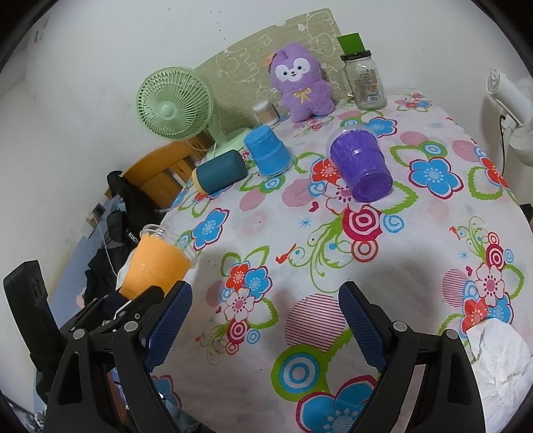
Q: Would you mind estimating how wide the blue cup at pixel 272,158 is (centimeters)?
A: around 5.9 centimeters
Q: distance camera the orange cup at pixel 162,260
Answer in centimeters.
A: around 18.6 centimeters
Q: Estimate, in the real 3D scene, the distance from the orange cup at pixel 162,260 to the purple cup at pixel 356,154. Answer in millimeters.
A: around 240 millimeters
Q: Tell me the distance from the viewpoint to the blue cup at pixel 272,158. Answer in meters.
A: around 0.337 meters
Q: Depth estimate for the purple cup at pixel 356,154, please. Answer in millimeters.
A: around 208 millimeters
